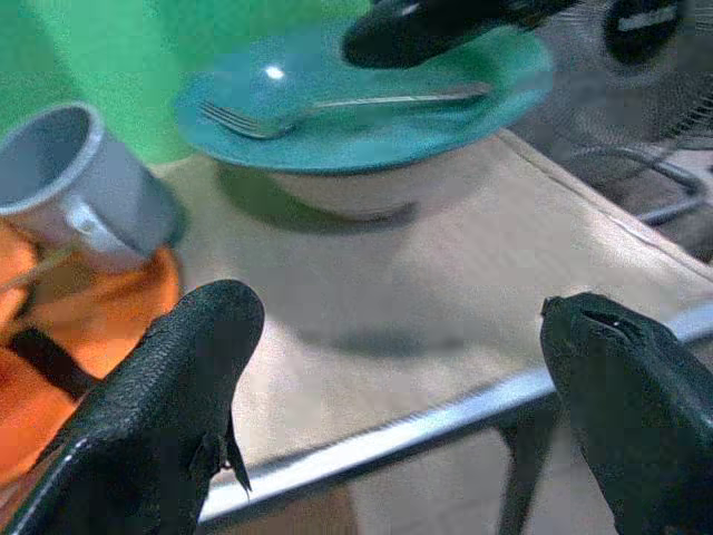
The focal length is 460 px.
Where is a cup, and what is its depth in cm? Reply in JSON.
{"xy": [75, 188], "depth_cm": 22.2}
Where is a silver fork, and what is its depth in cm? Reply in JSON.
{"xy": [259, 128], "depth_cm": 28.0}
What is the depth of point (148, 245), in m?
0.270
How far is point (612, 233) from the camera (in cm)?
26.4
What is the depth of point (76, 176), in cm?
22.2
